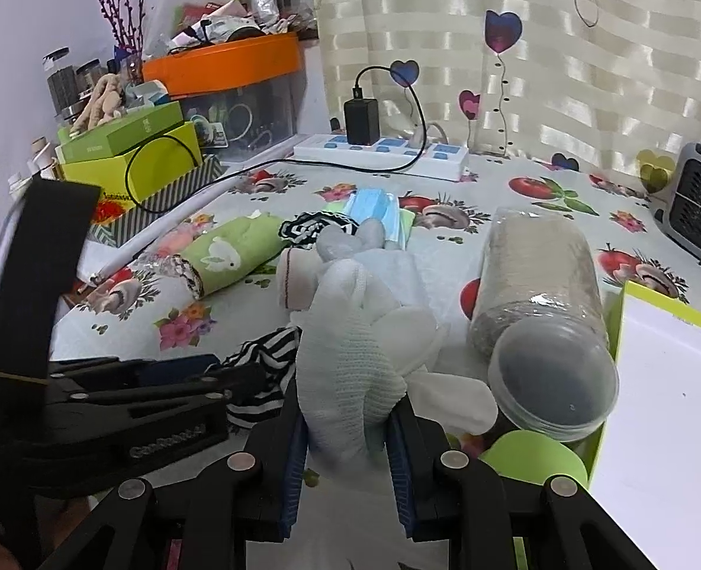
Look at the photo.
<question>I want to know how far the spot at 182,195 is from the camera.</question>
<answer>48.7 cm</answer>
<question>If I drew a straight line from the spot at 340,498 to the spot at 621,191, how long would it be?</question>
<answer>56.4 cm</answer>
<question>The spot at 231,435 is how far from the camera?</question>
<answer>20.2 cm</answer>
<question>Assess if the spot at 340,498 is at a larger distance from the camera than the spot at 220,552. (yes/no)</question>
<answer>yes</answer>
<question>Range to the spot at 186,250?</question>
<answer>30.7 cm</answer>
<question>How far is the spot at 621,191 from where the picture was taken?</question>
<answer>43.4 cm</answer>
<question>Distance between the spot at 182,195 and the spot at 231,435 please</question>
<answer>40.3 cm</answer>
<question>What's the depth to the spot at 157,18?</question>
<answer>45.8 cm</answer>
